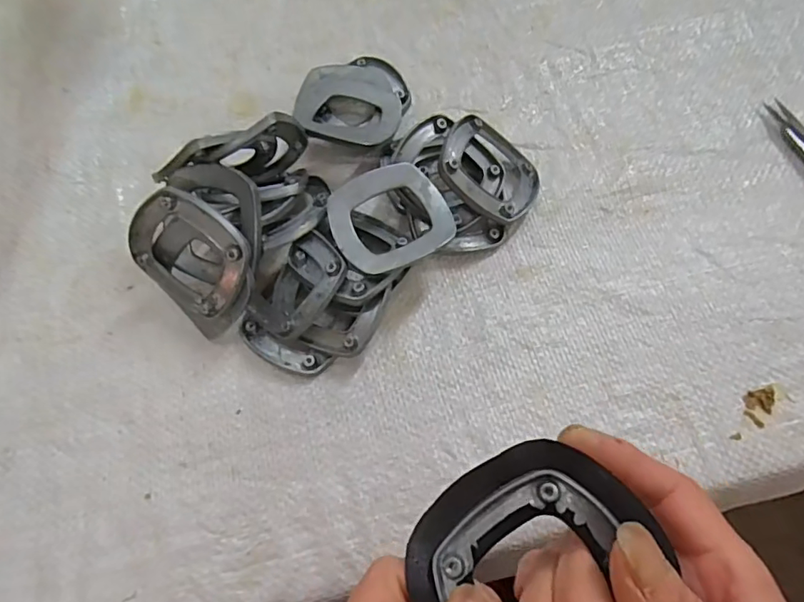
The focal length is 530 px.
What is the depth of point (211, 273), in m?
0.267
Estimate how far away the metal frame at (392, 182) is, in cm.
28.0
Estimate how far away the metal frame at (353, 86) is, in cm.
33.6
